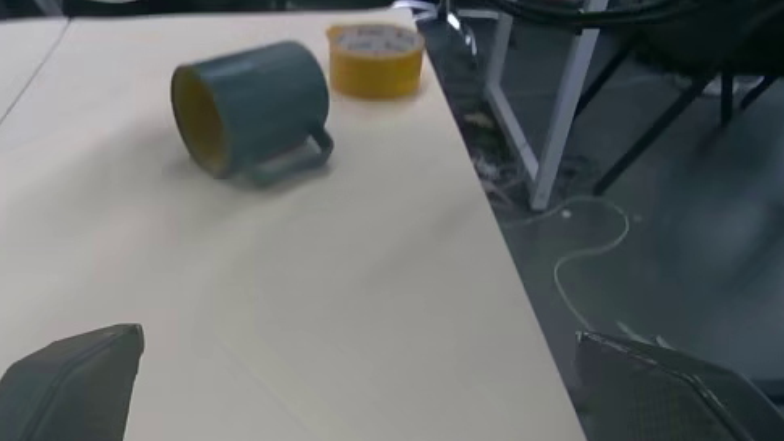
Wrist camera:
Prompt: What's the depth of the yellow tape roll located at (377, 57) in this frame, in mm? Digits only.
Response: 570

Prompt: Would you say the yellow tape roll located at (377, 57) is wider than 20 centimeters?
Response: No.

